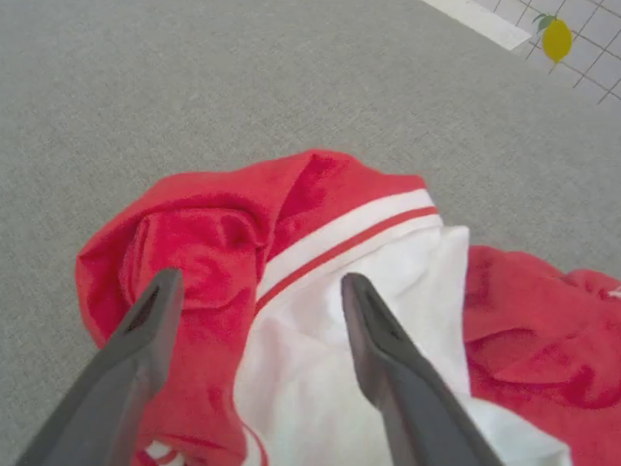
**Which one is closer to the lens, the crumpled garment at <214, 228> or pixel <410, 39>, in this image?**
crumpled garment at <214, 228>

**Tell which is farther away: pixel <160, 303> or pixel <313, 269>.**
pixel <313, 269>

**I'm checking: pixel <573, 293> further than 30 cm from the camera? (yes/no)**
no

**What distance is there between the crumpled garment at <214, 228> and pixel <573, 293>? Give it in centimetres. Roughly is fine. Just the number.**
16

**If I drew a straight line from pixel <291, 253> to pixel <430, 77>, how long would it be? Give it in centimetres. Roughly is fine. Just the number.**
19

**I need to know: is pixel <291, 253> over 40 cm from the camera? (yes/no)**
no

**Looking at this photo, would you say pixel <459, 463> is nearer to the camera than pixel <430, 77>? (yes/no)**
yes

